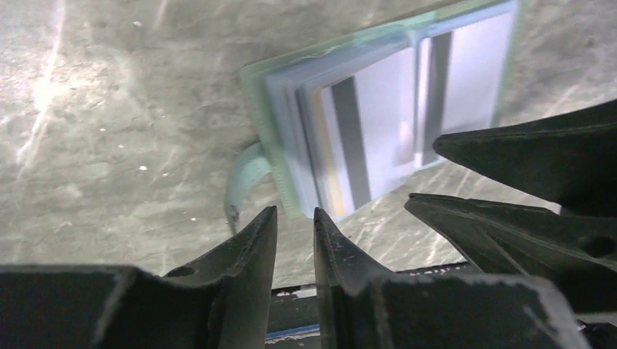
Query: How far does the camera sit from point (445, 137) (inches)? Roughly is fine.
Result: 7
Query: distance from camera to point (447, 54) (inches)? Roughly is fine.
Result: 7
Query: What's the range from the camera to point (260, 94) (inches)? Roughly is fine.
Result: 6
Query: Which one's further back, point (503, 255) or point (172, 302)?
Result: point (503, 255)
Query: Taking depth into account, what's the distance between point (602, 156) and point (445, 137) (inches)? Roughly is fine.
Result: 3
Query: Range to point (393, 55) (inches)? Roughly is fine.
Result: 6
